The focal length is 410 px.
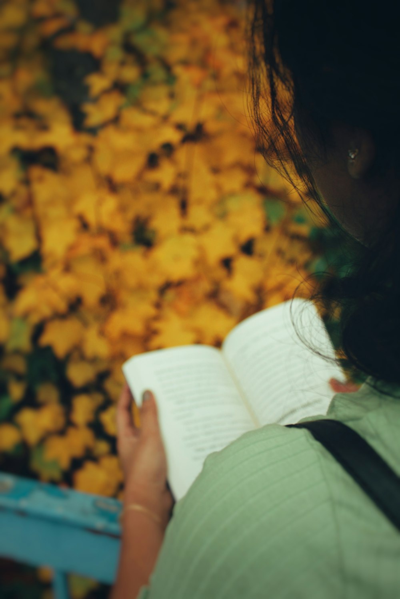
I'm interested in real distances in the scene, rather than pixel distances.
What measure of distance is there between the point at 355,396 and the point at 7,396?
1228 millimetres

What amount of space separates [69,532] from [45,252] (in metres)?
0.77

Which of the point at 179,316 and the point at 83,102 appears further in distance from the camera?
the point at 83,102

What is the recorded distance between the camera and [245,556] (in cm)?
33

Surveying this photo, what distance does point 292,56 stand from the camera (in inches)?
16.2

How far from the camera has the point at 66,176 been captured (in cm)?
133

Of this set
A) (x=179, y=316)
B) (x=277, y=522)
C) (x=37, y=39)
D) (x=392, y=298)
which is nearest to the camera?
(x=277, y=522)

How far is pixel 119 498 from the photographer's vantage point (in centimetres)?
114

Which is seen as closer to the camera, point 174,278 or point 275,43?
point 275,43

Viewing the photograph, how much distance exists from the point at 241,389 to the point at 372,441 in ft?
1.76

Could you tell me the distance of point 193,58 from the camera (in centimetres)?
134

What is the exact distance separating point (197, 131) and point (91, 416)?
0.95 meters

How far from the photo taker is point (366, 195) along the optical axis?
1.29ft

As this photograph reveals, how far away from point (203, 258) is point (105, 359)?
1.39 feet

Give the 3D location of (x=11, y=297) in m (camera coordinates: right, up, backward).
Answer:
(-0.62, 0.01, -1.35)

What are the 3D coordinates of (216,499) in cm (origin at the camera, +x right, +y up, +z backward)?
(1, -18, -36)

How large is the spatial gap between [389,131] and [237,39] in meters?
1.22

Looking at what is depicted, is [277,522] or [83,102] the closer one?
[277,522]

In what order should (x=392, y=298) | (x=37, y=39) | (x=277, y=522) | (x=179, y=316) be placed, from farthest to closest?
1. (x=37, y=39)
2. (x=179, y=316)
3. (x=392, y=298)
4. (x=277, y=522)

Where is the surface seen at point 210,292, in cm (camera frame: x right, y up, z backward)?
(3, 2, -126)

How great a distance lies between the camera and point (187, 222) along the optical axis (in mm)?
1249

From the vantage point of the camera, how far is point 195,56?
1344mm

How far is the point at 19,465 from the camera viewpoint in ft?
4.23
